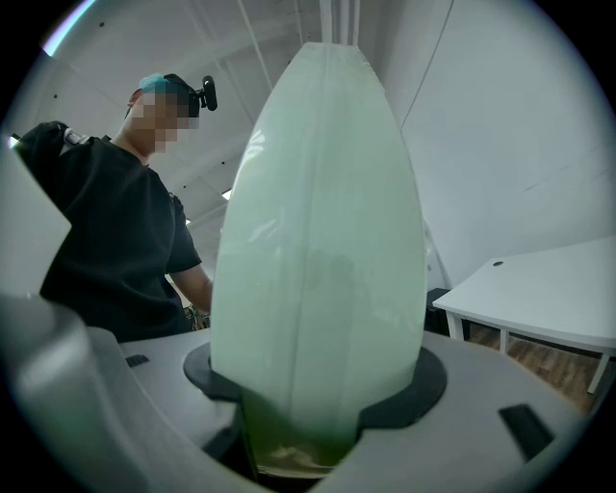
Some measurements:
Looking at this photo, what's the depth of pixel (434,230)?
120 cm.
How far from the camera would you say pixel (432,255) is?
126 cm.
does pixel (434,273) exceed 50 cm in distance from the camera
Yes.
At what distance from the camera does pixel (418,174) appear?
114 cm.
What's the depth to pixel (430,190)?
107 cm.
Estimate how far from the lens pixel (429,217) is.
121 cm.
